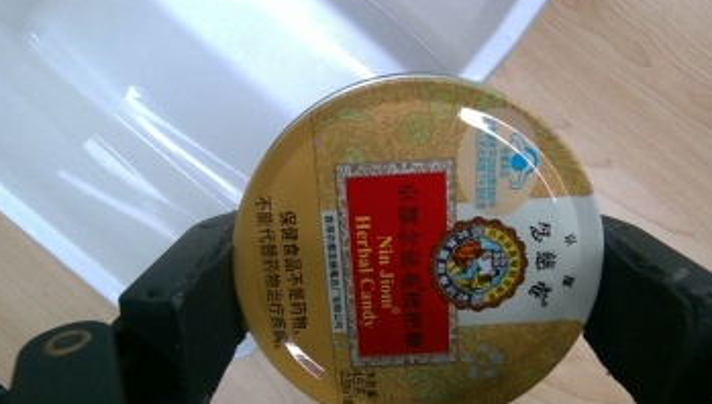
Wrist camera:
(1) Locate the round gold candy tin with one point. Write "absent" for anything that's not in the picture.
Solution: x=417, y=245
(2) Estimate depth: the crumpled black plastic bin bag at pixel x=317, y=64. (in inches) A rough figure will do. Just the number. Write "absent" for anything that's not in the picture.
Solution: absent
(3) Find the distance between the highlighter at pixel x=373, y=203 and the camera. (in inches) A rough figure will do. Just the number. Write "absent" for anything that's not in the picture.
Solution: absent
